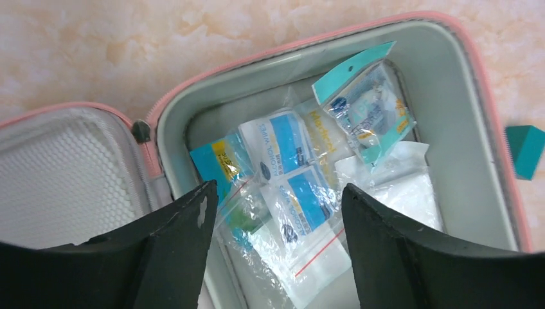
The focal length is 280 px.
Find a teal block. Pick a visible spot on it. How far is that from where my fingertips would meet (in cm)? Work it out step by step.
Where the fingertips would meet: at (277, 190), depth ≈ 14.9 cm
Teal block: at (525, 135), depth ≈ 27.0 cm
Forward = object depth − fingertip depth = 27.0 − 14.9 = 12.1 cm
Right of the fingertips ≈ 24.5 cm
Down from the fingertips ≈ -3.8 cm
Straight-line distance = √(forward² + right² + down²) = √(12.1² + 24.5² + (-3.8)²) = 27.6 cm
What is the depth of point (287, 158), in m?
0.22
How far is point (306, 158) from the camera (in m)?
0.23
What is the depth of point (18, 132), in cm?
16.0
